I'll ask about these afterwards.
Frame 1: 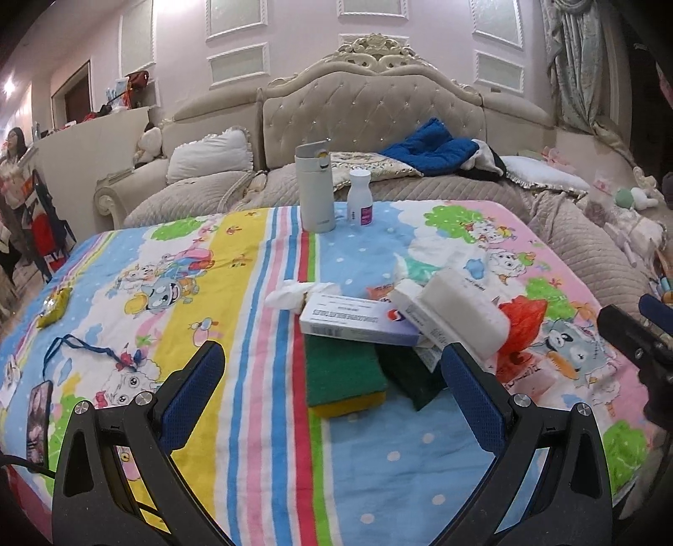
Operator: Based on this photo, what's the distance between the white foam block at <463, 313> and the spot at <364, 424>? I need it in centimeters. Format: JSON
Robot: {"result_cm": 12.6}
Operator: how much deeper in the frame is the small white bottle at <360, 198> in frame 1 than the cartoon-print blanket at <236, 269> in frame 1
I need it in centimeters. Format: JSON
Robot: {"result_cm": 7.6}
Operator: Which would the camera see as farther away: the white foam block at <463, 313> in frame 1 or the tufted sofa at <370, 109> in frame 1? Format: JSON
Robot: {"result": "tufted sofa"}
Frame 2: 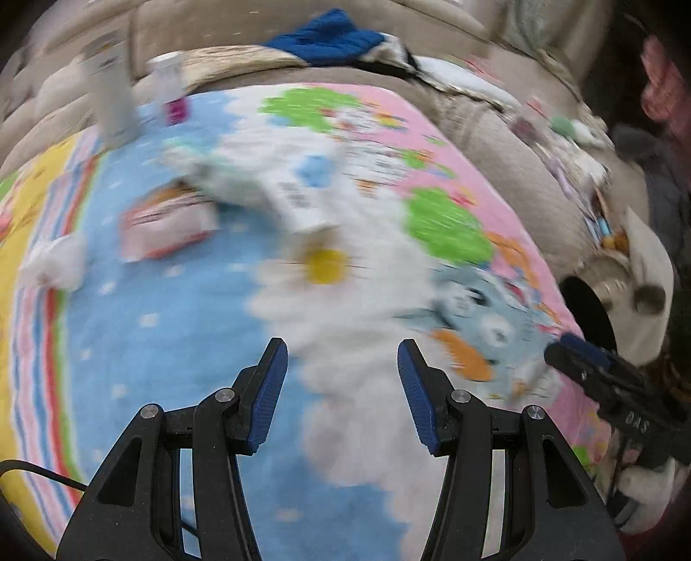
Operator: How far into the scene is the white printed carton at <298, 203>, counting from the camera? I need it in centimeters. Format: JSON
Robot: {"result_cm": 17.4}
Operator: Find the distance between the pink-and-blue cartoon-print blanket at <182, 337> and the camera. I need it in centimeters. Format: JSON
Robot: {"result_cm": 13.9}
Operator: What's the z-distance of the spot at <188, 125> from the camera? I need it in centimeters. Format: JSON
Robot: {"result_cm": 24.8}
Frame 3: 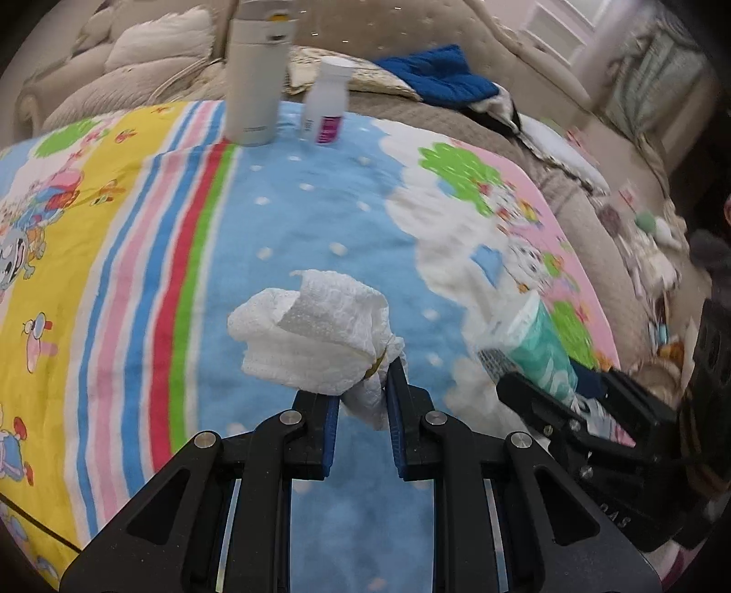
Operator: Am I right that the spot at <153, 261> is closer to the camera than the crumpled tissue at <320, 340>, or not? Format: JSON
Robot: {"result": false}
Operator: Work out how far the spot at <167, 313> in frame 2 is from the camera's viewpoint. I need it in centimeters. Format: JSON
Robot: {"result_cm": 14.4}
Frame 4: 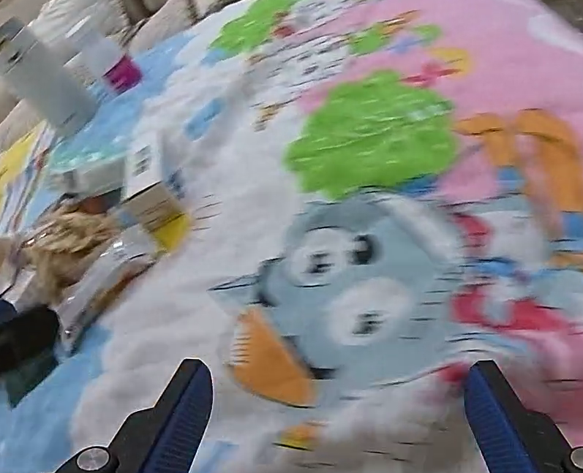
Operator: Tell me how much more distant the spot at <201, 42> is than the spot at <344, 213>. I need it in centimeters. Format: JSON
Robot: {"result_cm": 25.0}
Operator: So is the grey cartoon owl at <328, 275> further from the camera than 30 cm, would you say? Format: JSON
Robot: {"result": false}
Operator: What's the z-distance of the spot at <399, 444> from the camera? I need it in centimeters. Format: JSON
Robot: {"result_cm": 12.1}
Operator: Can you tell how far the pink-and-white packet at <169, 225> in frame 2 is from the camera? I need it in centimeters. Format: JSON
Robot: {"result_cm": 14.8}
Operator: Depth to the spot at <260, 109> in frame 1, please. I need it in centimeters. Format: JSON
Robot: {"result_cm": 141.0}
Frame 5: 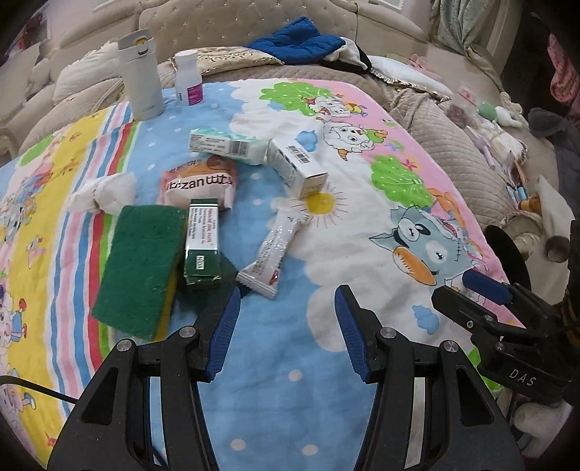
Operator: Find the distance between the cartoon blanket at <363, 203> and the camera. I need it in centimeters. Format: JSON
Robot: {"result_cm": 23.1}
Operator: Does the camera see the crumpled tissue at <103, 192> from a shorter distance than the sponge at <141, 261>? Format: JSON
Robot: {"result": false}
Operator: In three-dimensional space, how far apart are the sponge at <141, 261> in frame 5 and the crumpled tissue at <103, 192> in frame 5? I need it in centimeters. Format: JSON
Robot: {"result_cm": 9.8}
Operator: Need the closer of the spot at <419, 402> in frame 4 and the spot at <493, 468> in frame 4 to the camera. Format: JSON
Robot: {"result": "spot at <493, 468> in frame 4"}
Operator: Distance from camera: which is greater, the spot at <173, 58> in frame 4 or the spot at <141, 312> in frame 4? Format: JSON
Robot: {"result": "spot at <173, 58> in frame 4"}
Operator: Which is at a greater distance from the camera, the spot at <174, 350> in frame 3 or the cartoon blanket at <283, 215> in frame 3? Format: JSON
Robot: {"result": "cartoon blanket at <283, 215> in frame 3"}
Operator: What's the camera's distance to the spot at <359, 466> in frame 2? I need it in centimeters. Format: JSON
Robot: {"result_cm": 11.9}
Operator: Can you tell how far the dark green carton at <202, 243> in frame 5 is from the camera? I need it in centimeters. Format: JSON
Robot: {"result_cm": 14.9}
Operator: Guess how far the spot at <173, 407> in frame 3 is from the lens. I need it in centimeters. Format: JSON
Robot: {"result_cm": 12.3}
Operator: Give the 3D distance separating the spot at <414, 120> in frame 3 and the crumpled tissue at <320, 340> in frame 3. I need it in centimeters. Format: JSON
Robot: {"result_cm": 93.3}
